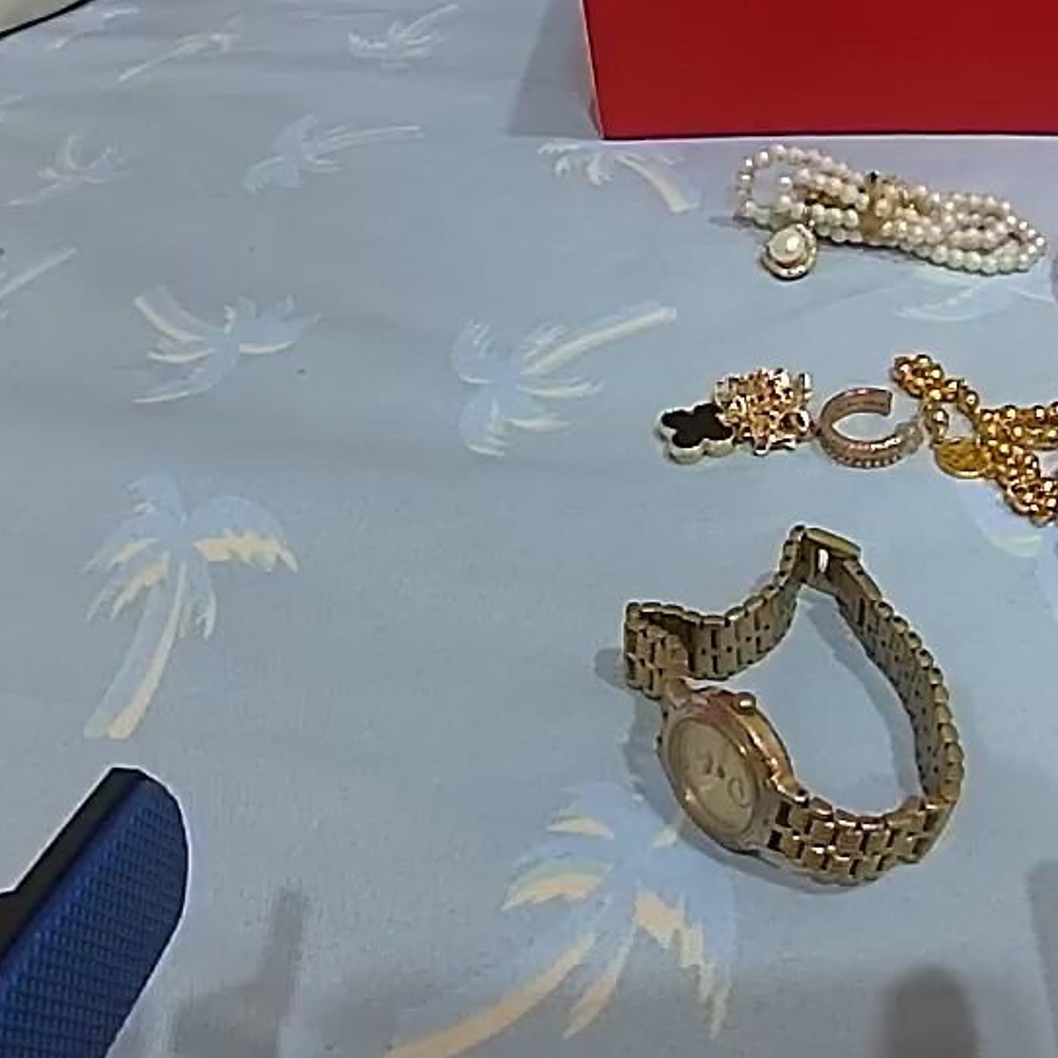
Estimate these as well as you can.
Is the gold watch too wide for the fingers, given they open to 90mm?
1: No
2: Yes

1

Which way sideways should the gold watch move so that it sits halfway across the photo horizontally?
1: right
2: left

2

